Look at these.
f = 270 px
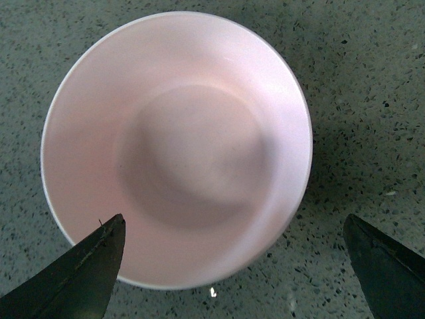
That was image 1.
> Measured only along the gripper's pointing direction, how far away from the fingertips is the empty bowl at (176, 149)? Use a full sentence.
Counting only the direction the gripper points, the empty bowl at (176, 149) is ahead of the jaw tips by 61mm.
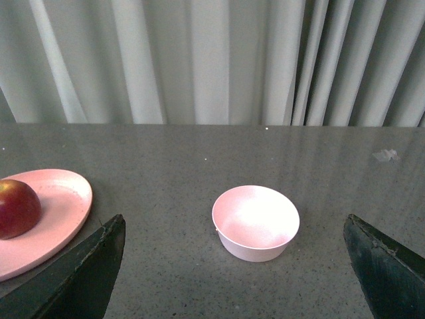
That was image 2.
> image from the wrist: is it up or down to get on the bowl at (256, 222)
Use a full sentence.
To point straight at the bowl at (256, 222), the robot's hand shifts in its camera picture down.
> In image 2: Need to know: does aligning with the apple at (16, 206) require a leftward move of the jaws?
yes
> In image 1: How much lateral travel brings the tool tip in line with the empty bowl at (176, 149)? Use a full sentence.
Centering the tool tip on the empty bowl at (176, 149) calls for a sideways translation of 29mm to the left.
